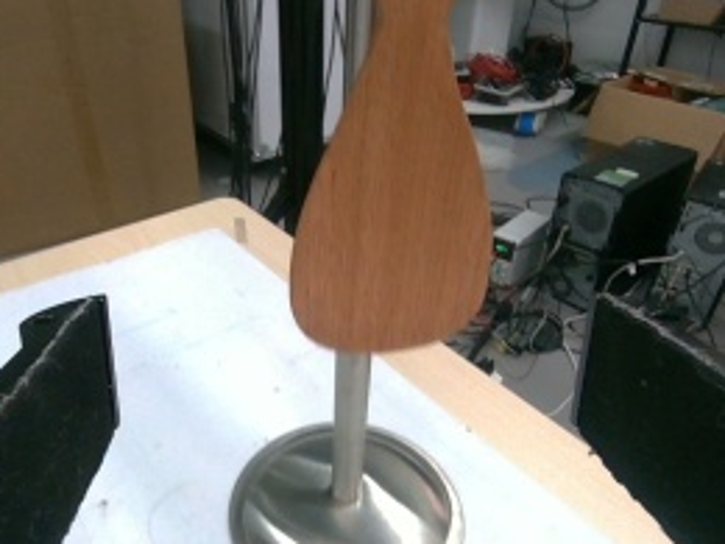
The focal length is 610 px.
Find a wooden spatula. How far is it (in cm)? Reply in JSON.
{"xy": [391, 260], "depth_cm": 22.0}
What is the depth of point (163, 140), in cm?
200.1
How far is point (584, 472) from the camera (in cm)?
41.1
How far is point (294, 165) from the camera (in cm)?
152.0
